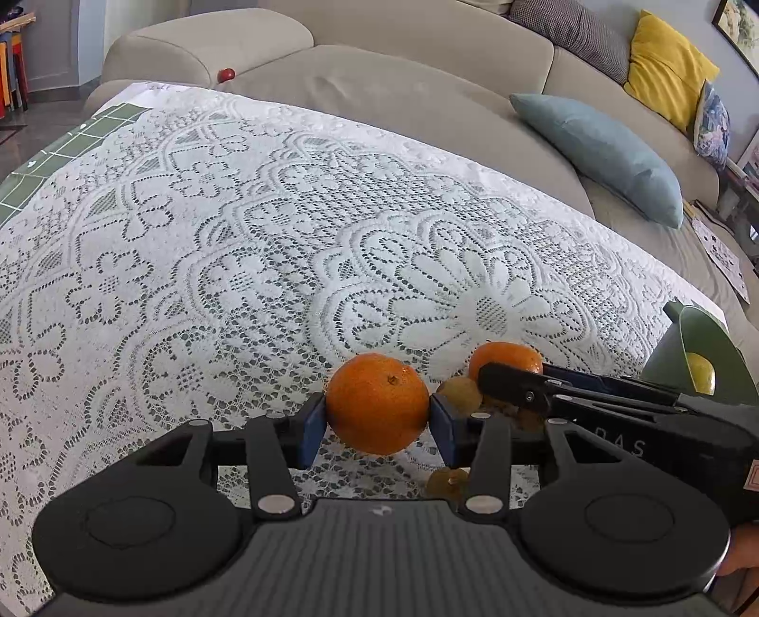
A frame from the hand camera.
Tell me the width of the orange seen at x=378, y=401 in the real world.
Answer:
About 4.3 cm
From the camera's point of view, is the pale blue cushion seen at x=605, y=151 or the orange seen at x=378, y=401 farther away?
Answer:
The pale blue cushion
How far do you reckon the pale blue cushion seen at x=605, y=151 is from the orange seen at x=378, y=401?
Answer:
About 71.7 cm
